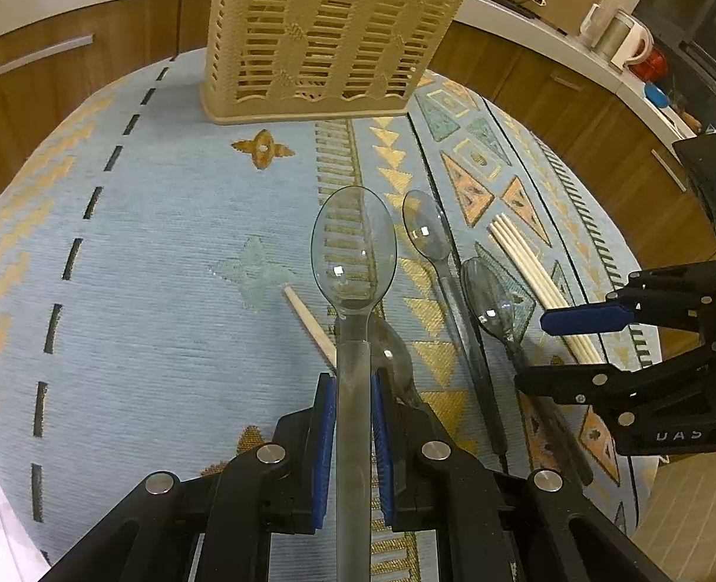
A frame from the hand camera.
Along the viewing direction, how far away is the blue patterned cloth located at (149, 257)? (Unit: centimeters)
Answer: 16.8 cm
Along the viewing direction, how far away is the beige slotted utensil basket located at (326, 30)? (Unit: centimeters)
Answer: 20.0 cm
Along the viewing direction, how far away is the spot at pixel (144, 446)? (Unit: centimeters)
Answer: 12.5 cm
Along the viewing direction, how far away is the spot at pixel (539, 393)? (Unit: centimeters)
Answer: 17.3 cm
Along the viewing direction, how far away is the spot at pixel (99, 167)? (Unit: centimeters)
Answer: 18.5 cm
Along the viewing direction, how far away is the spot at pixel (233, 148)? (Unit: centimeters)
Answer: 22.6 cm
